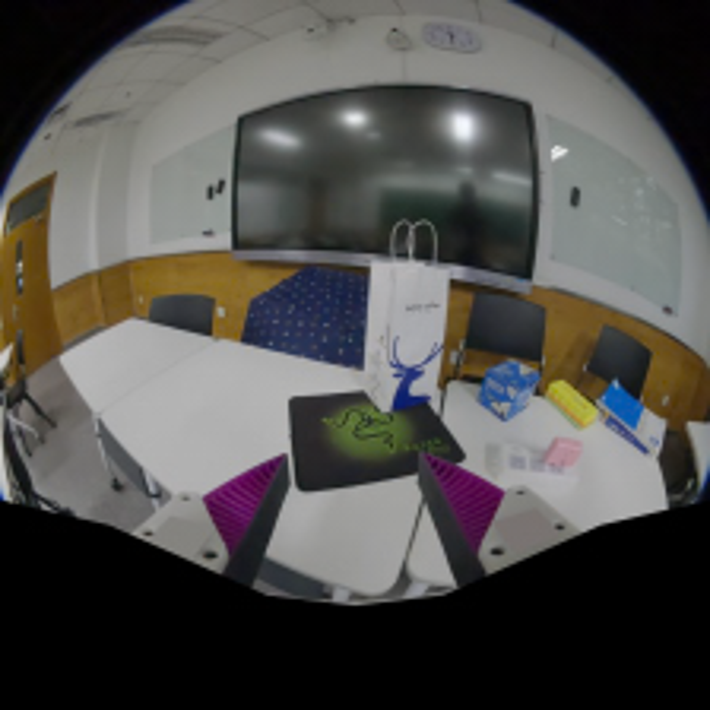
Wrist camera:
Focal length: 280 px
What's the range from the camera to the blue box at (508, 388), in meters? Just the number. 0.512
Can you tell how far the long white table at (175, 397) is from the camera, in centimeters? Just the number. 55.2
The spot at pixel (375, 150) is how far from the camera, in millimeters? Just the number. 1191
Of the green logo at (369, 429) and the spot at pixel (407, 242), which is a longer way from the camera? spot at pixel (407, 242)
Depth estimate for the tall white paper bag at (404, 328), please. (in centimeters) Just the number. 48.7
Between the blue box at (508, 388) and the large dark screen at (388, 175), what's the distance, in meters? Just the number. 1.263
